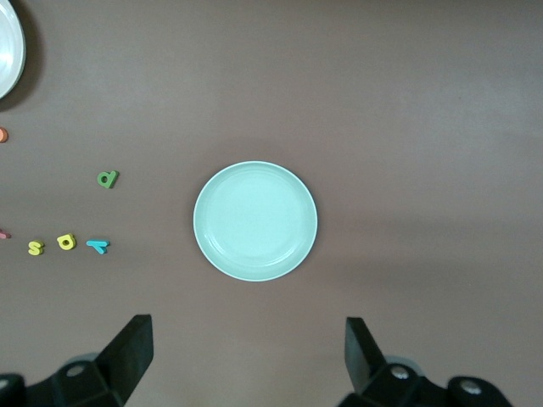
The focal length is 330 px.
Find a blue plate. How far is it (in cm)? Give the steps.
Location: (255, 211)
Endpoints: (193, 221), (316, 221)
Size in pixels = 316 − 193 = 123 px
Actual size ≈ 19.7 cm
Distance from the camera = focal length × actual size ÷ size in pixels = 330 × 19.7 ÷ 123 = 52.9 cm
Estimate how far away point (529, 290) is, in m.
0.568
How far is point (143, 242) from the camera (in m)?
0.561
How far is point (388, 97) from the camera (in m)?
0.511
